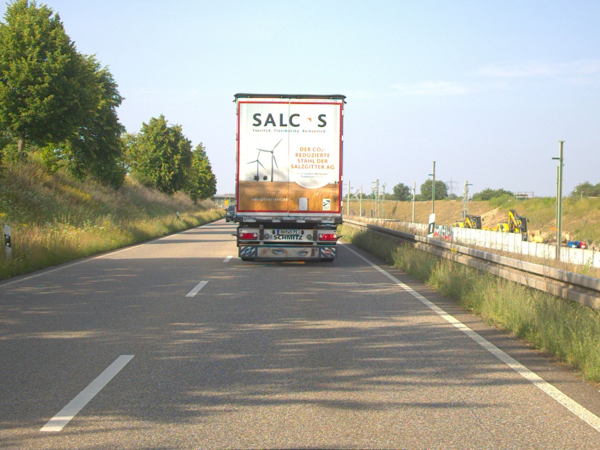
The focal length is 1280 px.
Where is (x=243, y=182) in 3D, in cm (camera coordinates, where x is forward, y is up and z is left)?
(2904, 97, 127)

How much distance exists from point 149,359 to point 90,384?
174cm

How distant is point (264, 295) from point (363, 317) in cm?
397

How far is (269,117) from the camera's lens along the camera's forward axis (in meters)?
29.3

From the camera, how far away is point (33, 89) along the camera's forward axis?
193 feet

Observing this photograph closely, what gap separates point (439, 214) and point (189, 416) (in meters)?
21.8

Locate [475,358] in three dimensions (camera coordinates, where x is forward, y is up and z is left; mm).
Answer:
(12678, -1312, -1735)

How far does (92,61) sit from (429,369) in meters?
51.7

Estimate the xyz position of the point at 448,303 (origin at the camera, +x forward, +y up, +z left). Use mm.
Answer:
(19419, -1188, -2247)

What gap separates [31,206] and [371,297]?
2872 cm

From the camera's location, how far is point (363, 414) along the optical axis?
9293 mm

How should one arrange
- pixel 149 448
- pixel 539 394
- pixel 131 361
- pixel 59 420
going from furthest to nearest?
pixel 131 361 > pixel 539 394 > pixel 59 420 > pixel 149 448

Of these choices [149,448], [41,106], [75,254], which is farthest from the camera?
[41,106]

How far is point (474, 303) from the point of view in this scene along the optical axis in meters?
18.4

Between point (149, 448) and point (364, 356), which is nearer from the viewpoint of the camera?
point (149, 448)

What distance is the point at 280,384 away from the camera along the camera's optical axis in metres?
10.7

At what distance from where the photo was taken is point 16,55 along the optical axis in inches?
2328

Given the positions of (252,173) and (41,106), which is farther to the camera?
(41,106)

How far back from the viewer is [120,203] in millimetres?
68751

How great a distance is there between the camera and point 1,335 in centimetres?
1464

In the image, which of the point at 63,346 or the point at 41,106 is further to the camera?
the point at 41,106

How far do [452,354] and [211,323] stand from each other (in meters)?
3.99

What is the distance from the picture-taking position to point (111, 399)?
32.3ft
